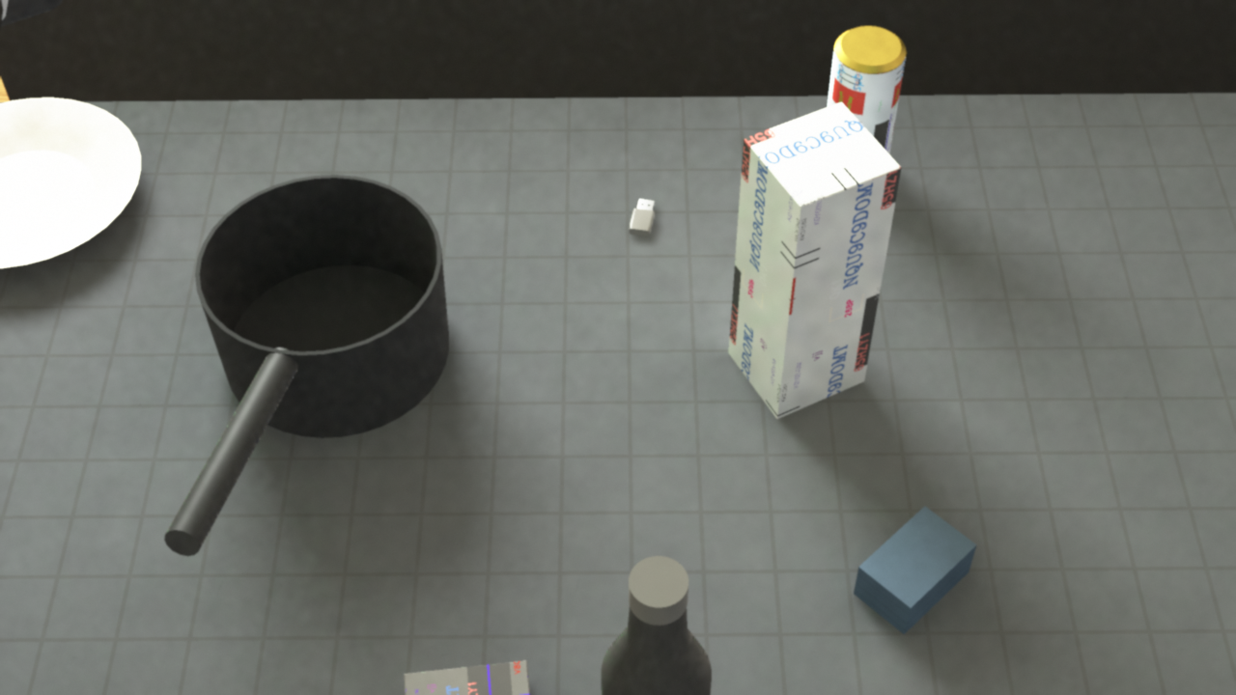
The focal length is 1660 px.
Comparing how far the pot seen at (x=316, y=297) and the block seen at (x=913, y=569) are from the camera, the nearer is the block.
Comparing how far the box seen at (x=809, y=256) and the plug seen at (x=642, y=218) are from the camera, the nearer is the box.
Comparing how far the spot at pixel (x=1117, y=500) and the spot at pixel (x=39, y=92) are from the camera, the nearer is the spot at pixel (x=1117, y=500).
